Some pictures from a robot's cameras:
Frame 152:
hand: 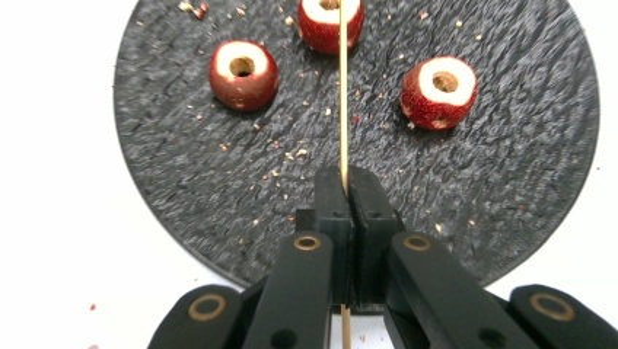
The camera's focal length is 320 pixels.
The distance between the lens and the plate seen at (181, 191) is 125 mm.
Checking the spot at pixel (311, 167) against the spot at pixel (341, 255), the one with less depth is the spot at pixel (341, 255).
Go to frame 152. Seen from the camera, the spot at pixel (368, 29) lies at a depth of 159 mm.
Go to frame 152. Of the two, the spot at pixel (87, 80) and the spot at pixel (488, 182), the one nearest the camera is the spot at pixel (488, 182).
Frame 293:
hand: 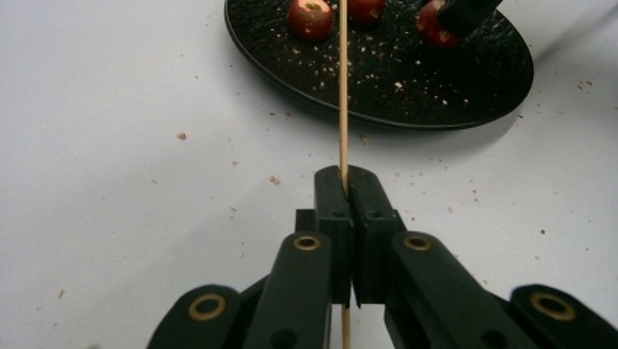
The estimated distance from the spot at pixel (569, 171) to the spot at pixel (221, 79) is 215 mm.
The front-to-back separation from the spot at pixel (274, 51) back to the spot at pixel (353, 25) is 43 mm.
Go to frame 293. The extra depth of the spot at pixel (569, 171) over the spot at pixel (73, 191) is 46 mm.
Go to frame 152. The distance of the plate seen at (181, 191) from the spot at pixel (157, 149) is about 21 mm.
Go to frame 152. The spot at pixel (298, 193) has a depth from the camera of 132 mm.
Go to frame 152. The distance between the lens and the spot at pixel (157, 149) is 130 mm.
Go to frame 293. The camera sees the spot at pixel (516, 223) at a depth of 158 mm.
